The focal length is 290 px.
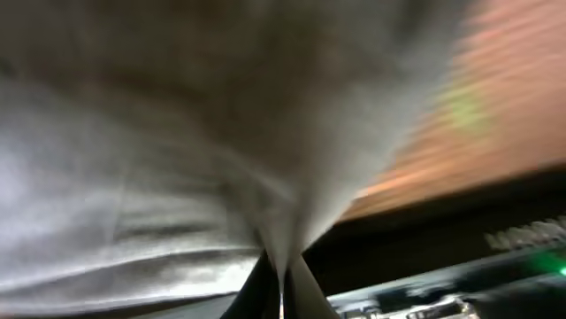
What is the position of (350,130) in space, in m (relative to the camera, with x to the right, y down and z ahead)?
(0.018, -0.007, 0.075)

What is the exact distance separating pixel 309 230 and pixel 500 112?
0.073 metres

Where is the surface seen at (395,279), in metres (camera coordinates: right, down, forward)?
(0.046, 0.049, 0.115)

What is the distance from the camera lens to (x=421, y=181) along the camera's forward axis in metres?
0.104

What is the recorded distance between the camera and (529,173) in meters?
0.105

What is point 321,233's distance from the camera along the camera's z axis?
0.120m

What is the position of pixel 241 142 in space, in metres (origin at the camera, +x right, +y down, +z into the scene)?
(-0.010, -0.004, 0.075)

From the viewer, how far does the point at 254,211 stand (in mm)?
96

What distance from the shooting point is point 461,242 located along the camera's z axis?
102 millimetres

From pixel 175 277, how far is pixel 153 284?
11mm

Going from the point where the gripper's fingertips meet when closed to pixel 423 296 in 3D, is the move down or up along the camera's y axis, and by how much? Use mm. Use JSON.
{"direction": "down", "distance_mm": 23}

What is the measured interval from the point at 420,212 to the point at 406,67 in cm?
7.1

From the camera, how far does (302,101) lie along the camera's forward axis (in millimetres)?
66

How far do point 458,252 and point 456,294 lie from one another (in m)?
0.016

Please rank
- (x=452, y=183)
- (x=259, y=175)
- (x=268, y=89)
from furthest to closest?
(x=452, y=183) > (x=259, y=175) > (x=268, y=89)

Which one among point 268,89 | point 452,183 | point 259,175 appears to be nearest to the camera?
point 268,89

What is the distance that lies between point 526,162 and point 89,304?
184 millimetres

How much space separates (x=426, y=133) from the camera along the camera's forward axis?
0.079 metres

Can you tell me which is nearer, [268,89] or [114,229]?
[268,89]

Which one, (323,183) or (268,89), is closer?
(268,89)

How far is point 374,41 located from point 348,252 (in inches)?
3.02

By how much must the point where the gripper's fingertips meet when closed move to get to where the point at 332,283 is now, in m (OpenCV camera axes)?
(0.022, 0.018, 0.025)

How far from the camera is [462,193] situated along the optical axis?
0.110 m

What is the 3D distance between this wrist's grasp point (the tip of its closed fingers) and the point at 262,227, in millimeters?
14

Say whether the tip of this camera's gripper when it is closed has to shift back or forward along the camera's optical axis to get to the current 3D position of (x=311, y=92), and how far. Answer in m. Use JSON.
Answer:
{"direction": "back", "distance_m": 0.031}

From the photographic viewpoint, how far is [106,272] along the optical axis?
109mm
